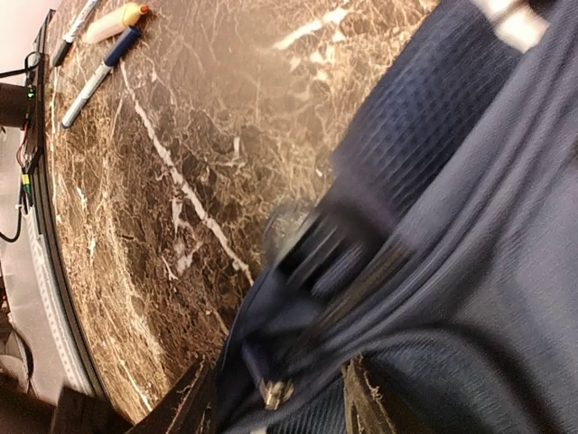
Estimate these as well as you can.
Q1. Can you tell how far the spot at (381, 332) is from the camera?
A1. 8.9 centimetres.

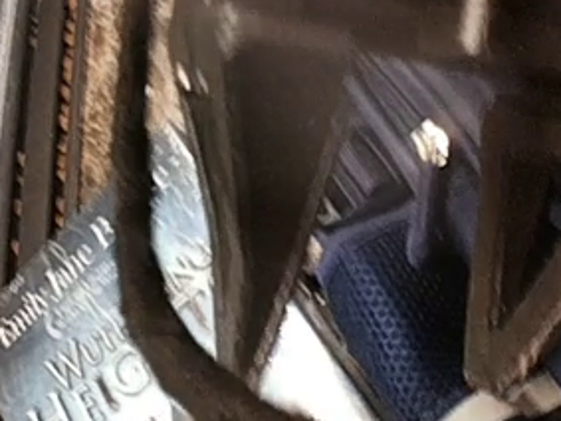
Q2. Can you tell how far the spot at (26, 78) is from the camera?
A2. 36.0 centimetres.

